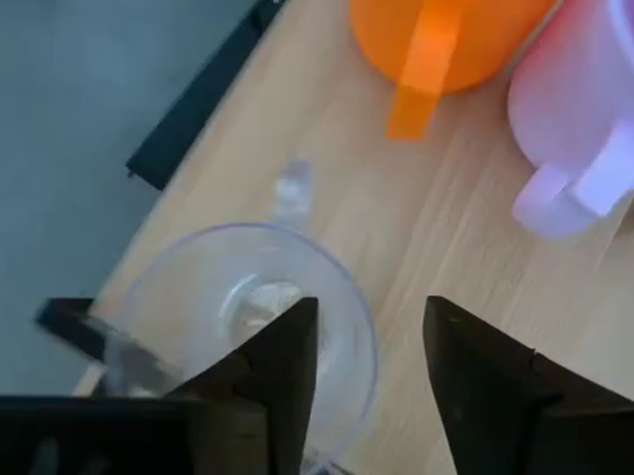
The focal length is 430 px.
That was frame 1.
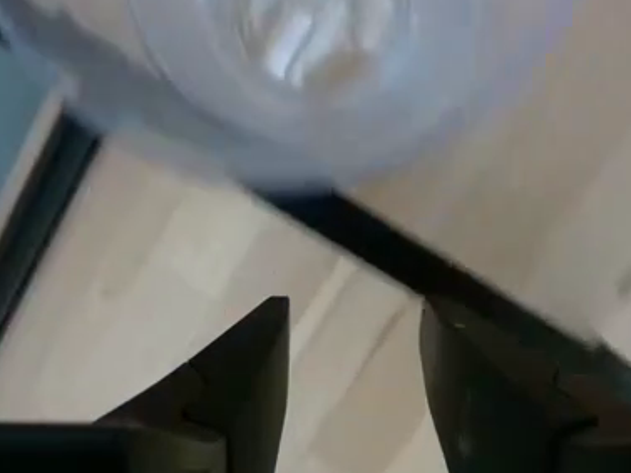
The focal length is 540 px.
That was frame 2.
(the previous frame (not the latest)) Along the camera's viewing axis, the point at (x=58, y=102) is 46.4 in out.
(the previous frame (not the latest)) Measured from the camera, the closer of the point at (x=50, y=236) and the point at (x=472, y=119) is the point at (x=472, y=119).
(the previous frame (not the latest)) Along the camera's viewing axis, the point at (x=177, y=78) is 45.9 in out.
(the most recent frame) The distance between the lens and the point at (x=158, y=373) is 13.0 in.
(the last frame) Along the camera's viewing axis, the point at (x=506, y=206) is 11.7 in out.
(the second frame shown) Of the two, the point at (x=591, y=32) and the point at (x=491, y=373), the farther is the point at (x=591, y=32).
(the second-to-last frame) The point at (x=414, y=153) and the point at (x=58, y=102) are 50.0 in apart.
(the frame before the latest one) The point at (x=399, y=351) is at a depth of 7.5 in.
